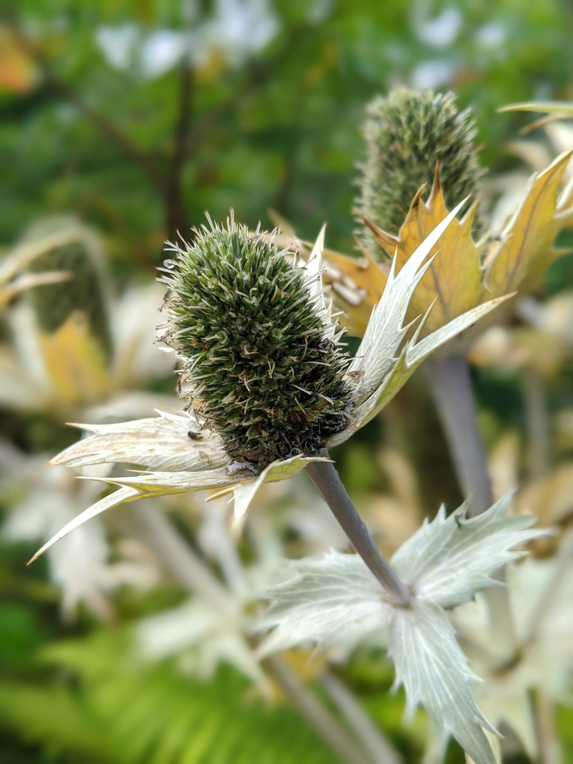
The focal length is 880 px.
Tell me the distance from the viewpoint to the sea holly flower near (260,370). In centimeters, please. It's 14.2 centimeters away.
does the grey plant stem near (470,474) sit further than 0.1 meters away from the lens Yes.
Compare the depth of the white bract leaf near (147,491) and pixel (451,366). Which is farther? Pixel (451,366), I'd say.
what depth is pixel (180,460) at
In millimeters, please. Close to 148 millimeters.
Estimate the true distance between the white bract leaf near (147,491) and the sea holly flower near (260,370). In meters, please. About 0.027 meters, straight-line.
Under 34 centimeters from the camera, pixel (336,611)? Yes.
